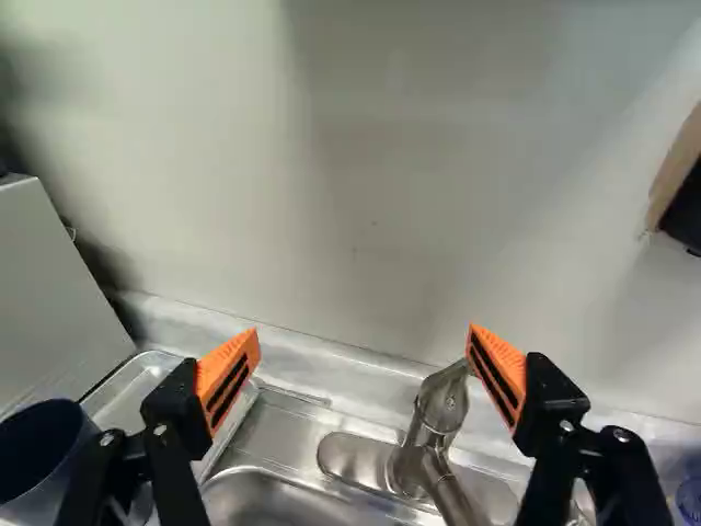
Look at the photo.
Looking at the spot at [234, 469] and the spot at [460, 169], the camera sits closer to the spot at [460, 169].
Looking through the camera, the spot at [266, 248] is about 340 mm away.
For the spot at [483, 98] versus the spot at [477, 319], the deeper object is the spot at [477, 319].
The spot at [491, 196] is at a depth of 241 mm.
